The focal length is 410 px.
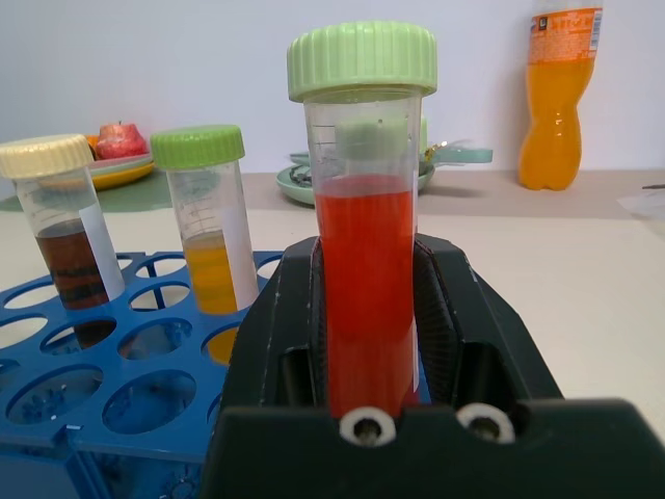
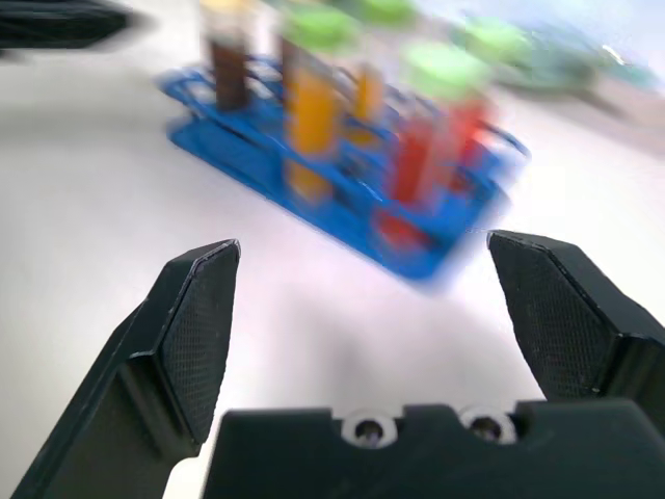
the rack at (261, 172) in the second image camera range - 27 cm
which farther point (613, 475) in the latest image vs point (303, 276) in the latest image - point (303, 276) in the latest image
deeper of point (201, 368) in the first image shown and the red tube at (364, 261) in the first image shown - point (201, 368) in the first image shown
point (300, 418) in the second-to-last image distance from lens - 6 cm
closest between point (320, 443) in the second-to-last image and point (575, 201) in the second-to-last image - point (320, 443) in the second-to-last image
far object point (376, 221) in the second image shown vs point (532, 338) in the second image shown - point (376, 221) in the second image shown
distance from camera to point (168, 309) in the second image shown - 7 cm
